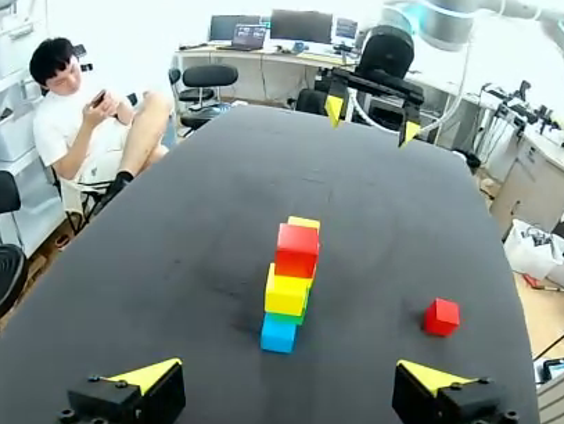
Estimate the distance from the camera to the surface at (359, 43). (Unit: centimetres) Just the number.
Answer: 41.0
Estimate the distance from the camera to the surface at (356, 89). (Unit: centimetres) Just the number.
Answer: 39.3
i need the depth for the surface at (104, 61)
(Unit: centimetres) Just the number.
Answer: 157.4
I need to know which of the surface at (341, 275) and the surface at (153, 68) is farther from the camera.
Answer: surface at (153, 68)
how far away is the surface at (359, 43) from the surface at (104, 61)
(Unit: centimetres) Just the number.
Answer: 196.1
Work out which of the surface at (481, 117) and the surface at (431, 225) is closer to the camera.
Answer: surface at (431, 225)
